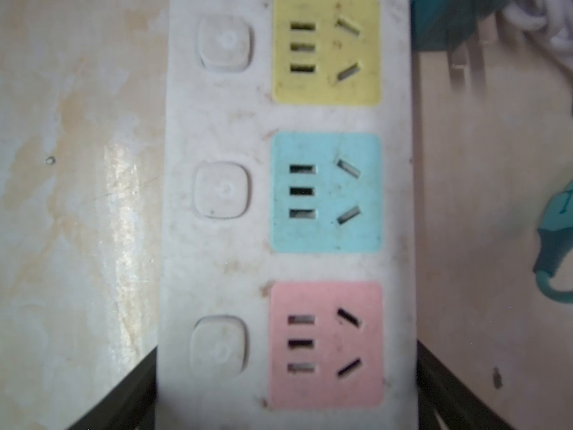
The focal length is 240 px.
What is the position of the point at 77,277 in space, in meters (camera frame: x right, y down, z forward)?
(-0.084, 0.023, 0.099)

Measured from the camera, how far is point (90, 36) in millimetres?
99

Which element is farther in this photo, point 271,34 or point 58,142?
point 58,142

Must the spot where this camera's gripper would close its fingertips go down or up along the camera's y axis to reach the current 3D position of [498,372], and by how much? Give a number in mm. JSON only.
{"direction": "down", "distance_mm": 18}

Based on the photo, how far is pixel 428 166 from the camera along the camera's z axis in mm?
107

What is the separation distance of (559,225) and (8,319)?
22.6 cm

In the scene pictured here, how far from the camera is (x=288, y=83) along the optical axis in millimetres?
70

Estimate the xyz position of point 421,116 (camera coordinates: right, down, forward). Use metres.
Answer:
(0.061, -0.042, 0.106)

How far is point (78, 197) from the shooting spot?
3.88 inches

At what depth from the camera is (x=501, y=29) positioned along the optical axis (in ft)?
0.356

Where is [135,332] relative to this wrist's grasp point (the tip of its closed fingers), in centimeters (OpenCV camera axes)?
(-6.1, -0.2, 0.3)

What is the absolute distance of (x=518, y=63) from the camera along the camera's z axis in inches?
4.29

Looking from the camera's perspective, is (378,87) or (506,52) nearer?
(378,87)

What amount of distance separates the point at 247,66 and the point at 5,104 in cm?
10.7

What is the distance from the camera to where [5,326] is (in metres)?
0.097

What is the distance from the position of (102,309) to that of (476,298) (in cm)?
15.9

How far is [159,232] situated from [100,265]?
0.026 metres

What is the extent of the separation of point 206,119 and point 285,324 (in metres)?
0.059

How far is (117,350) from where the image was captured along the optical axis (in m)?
0.099

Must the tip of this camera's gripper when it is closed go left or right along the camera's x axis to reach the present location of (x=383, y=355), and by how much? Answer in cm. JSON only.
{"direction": "right", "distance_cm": 2.8}

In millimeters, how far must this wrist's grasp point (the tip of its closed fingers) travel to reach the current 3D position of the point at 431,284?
67

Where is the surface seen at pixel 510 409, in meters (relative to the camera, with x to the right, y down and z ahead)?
(0.097, 0.079, 0.108)

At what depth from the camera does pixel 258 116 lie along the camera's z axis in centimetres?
6.9

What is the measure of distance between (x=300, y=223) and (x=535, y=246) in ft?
0.383
